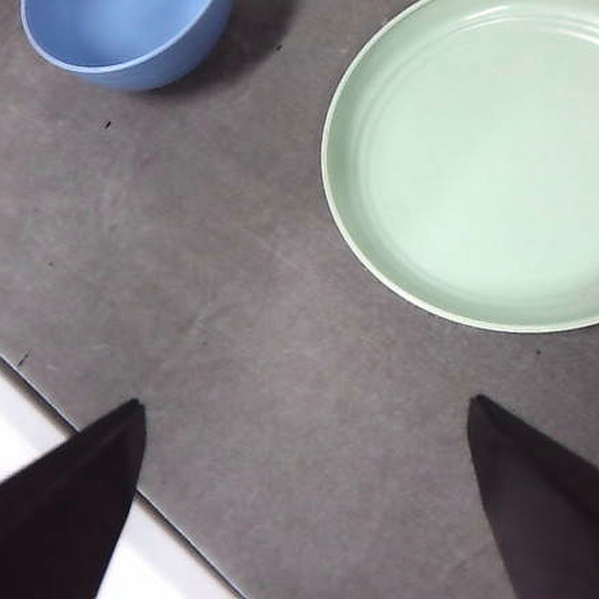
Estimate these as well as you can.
**Question:** With depth held fixed, what translation aligns the gripper with the bowl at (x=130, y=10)?
A) right 12.1 cm and up 8.6 cm
B) left 12.1 cm and down 8.6 cm
C) left 12.1 cm and up 8.6 cm
D) right 12.1 cm and down 8.6 cm
**Answer:** C) left 12.1 cm and up 8.6 cm

**Question:** With depth held fixed, what translation aligns the gripper with the plate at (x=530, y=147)?
A) left 11.9 cm and up 1.4 cm
B) right 11.9 cm and up 1.4 cm
**Answer:** B) right 11.9 cm and up 1.4 cm

**Question:** Tool tip moves 50 cm along its heading. Still short of the bowl afterwards?
A) Yes
B) No
**Answer:** B) No

